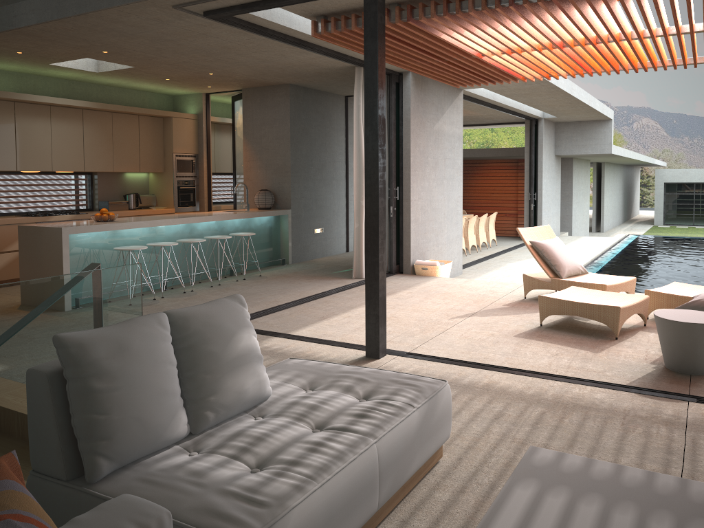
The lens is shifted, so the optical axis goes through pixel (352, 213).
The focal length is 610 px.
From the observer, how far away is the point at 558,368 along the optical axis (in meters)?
4.52

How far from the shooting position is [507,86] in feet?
34.2

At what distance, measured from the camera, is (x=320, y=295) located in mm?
7263

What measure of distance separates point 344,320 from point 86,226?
3.06 m

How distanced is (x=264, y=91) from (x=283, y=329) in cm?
547

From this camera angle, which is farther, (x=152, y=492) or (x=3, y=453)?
(x=3, y=453)

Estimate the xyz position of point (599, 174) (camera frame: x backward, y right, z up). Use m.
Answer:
(-26.75, 10.91, 1.70)

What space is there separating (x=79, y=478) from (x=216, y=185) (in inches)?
421

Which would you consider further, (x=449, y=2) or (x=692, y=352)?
(x=449, y=2)

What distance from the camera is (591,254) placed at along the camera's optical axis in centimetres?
1348

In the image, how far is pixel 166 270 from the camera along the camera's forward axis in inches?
312

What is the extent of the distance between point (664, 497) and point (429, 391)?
1.03 m

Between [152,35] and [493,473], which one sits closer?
[493,473]

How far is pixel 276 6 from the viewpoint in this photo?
209 inches

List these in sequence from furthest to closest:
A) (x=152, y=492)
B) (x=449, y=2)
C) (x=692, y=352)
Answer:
(x=449, y=2) > (x=692, y=352) > (x=152, y=492)

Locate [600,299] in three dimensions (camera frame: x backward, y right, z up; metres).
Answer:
(-5.71, 2.34, -0.81)

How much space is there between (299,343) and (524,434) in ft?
7.63

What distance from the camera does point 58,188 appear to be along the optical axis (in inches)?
372

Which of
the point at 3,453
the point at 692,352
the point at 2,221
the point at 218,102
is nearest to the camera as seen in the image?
the point at 3,453

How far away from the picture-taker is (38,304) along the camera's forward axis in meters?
2.59

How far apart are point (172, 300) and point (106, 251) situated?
97 cm

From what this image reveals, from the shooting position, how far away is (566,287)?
6692 millimetres

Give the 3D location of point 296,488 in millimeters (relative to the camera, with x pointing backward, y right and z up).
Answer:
(-1953, -178, -886)
